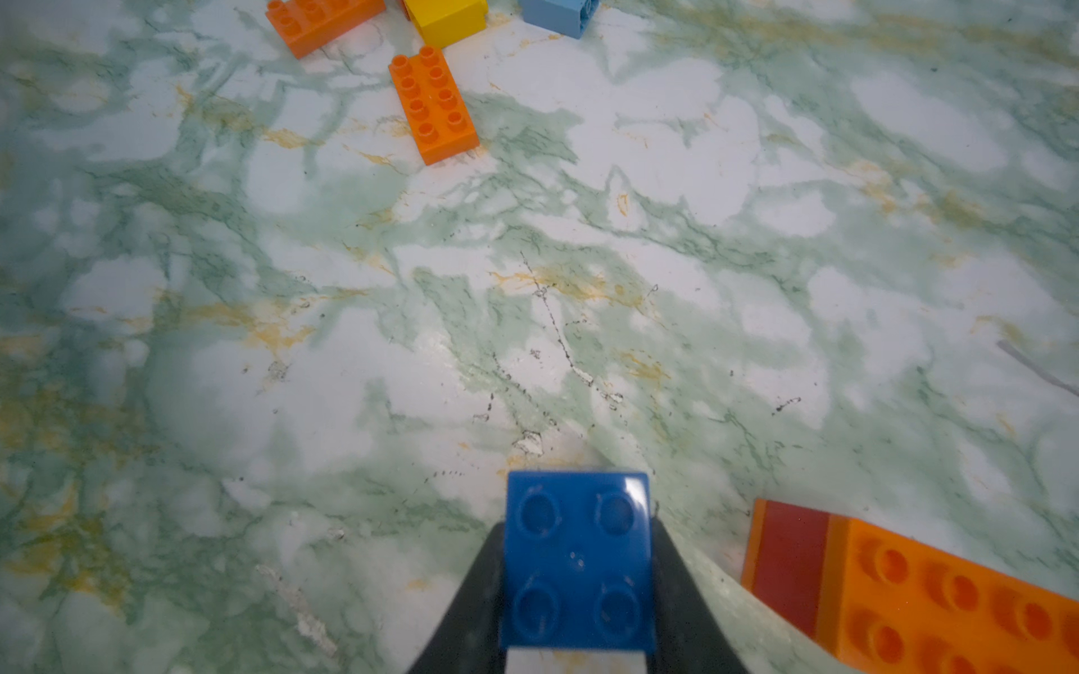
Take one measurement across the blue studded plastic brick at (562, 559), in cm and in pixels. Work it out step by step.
Actual size ~ 3.1 cm
Edges: (504, 557), (650, 563)
Size in the image = sqrt((650 - 504)**2 + (563 - 557)**2) = 146 px
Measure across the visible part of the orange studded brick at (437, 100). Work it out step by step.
Actual size ~ 3.1 cm
Edges: (405, 113), (459, 92)
Size in the image = sqrt((459 - 405)**2 + (113 - 92)**2) = 58 px
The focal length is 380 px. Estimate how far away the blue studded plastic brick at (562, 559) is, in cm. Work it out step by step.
Distance = focal length * actual size / size in the image = 380 * 3.1 / 146 = 8.1 cm
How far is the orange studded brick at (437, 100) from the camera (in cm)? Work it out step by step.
Distance = focal length * actual size / size in the image = 380 * 3.1 / 58 = 20.3 cm
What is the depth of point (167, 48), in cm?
23.8
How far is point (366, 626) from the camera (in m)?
0.144
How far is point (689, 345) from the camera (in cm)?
17.6
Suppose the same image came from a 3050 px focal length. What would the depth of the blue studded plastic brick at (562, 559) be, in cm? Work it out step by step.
Distance = focal length * actual size / size in the image = 3050 * 3.1 / 146 = 64.8 cm
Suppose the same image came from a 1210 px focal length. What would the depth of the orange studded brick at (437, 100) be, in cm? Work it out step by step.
Distance = focal length * actual size / size in the image = 1210 * 3.1 / 58 = 64.7 cm
